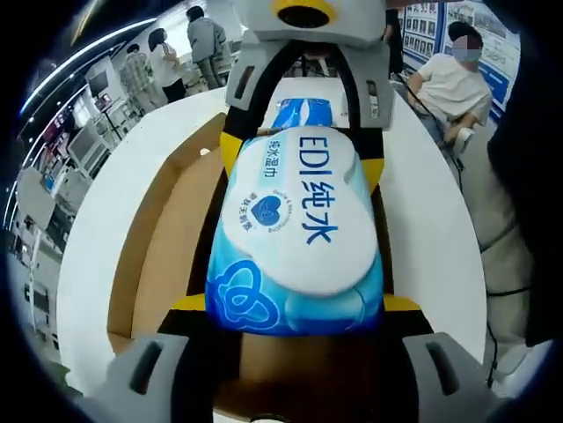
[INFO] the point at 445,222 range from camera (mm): 222
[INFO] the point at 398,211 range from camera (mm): 242
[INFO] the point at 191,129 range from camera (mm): 422
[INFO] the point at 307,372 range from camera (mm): 145
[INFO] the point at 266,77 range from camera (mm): 102
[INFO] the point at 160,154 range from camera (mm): 381
